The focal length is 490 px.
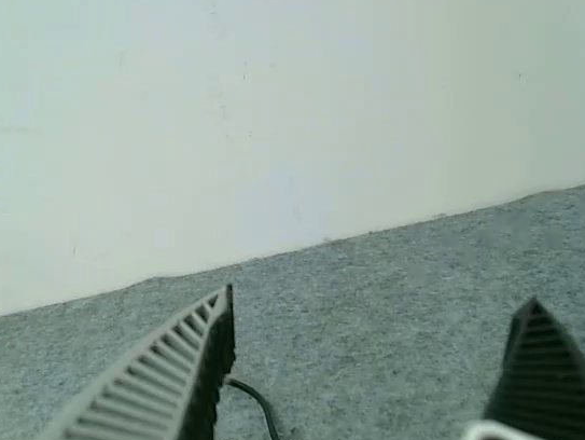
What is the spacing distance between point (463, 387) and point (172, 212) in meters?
0.30

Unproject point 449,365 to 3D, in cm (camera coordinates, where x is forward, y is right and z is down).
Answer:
(32.4, 10.3, 9.5)

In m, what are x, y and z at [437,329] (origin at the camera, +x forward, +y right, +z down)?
(0.355, 0.105, 0.079)

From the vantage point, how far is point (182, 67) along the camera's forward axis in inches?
16.21

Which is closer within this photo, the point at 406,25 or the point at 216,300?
the point at 216,300

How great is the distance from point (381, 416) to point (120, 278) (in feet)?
1.01

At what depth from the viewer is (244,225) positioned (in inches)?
19.25

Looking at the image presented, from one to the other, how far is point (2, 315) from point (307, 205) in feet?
1.07

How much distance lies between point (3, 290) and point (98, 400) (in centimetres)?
47.1

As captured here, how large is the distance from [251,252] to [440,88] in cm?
24.1

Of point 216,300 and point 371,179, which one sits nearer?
point 216,300

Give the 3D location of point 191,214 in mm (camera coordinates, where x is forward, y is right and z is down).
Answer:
(475, -99, -6)

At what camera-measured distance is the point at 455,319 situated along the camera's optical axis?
0.36m

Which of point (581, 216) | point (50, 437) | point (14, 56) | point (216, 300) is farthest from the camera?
point (581, 216)

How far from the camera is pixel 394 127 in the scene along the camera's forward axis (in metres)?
0.46

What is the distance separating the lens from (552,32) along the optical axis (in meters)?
0.43

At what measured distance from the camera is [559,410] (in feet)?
0.27

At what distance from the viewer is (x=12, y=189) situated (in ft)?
1.43

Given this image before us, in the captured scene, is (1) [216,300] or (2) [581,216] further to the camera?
(2) [581,216]

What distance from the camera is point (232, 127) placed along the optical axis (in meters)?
0.44

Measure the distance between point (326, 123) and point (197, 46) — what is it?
0.435 ft

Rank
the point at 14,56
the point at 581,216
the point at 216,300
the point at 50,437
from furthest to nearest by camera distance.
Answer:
the point at 581,216, the point at 14,56, the point at 216,300, the point at 50,437

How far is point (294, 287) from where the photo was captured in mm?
439
